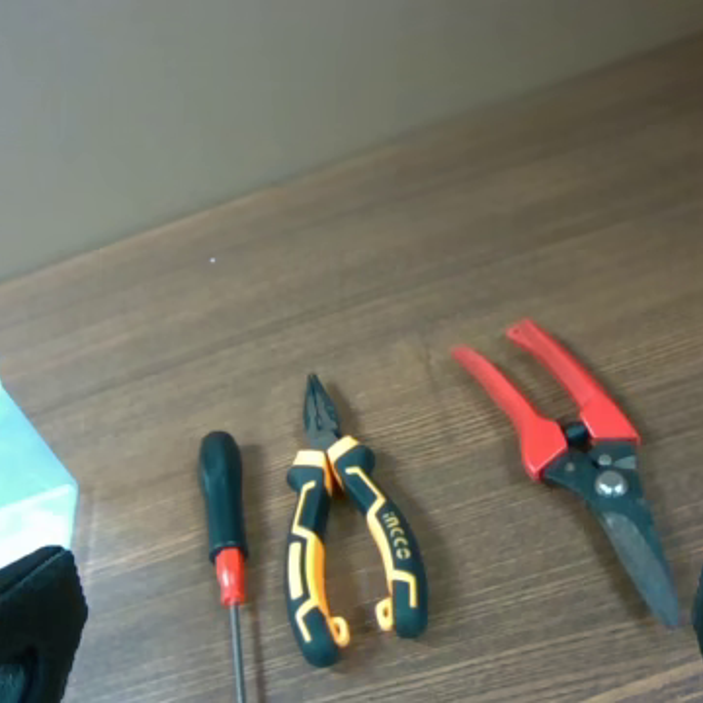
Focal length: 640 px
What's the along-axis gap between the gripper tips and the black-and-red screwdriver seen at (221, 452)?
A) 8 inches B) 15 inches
A) 8 inches
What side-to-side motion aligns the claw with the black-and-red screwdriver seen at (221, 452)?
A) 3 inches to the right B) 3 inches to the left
B) 3 inches to the left
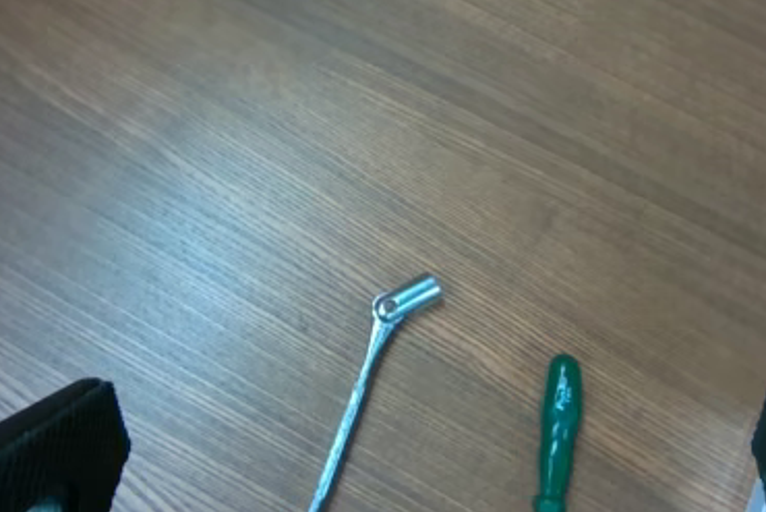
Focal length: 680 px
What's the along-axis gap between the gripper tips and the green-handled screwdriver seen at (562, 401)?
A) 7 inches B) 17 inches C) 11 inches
A) 7 inches
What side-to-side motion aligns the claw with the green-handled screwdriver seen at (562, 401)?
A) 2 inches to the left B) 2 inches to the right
B) 2 inches to the right
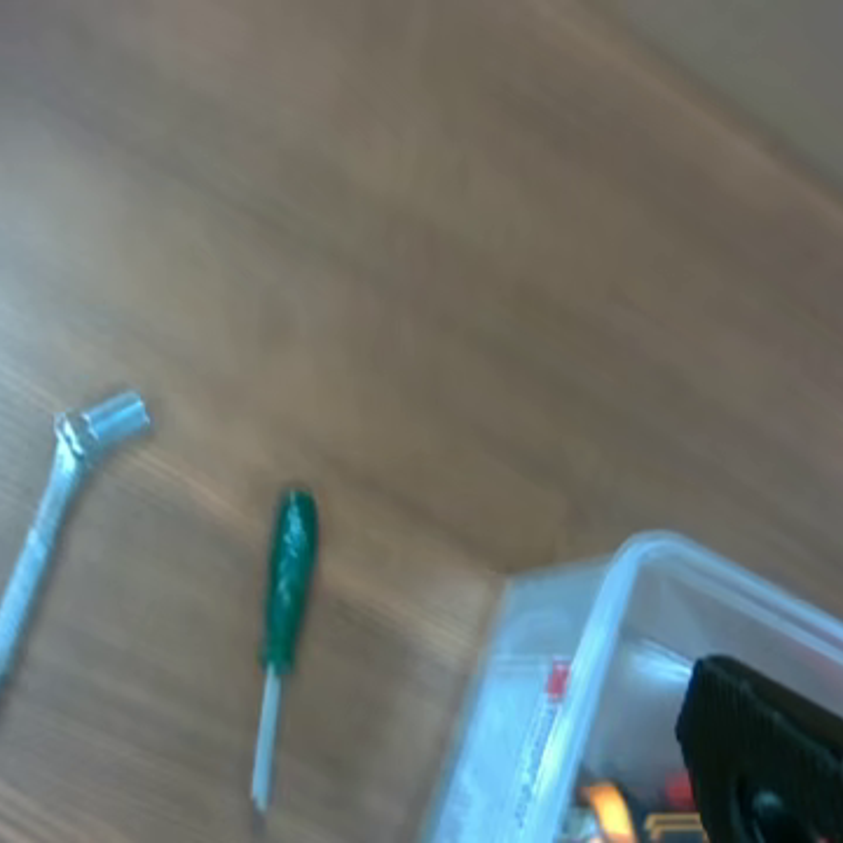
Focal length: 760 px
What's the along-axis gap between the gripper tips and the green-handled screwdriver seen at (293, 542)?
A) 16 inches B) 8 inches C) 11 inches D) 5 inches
B) 8 inches
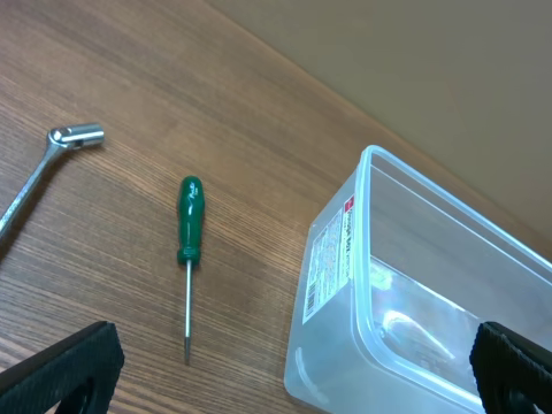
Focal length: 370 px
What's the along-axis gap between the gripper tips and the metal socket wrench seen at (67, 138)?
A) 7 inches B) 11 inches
A) 7 inches
